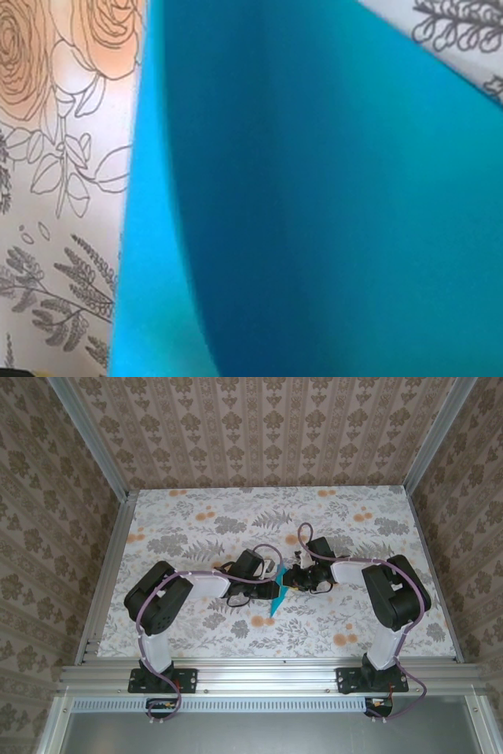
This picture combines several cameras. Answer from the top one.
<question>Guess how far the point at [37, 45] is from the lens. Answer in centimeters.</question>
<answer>~13.1 centimeters.</answer>
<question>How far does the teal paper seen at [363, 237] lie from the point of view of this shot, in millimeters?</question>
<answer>~74 millimeters.</answer>
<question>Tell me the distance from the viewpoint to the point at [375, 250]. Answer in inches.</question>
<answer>~2.9 inches.</answer>
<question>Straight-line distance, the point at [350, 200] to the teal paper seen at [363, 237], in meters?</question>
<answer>~0.005 meters.</answer>
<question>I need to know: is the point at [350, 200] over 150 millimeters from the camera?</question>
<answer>No.</answer>
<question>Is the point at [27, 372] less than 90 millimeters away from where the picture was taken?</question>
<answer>No.</answer>
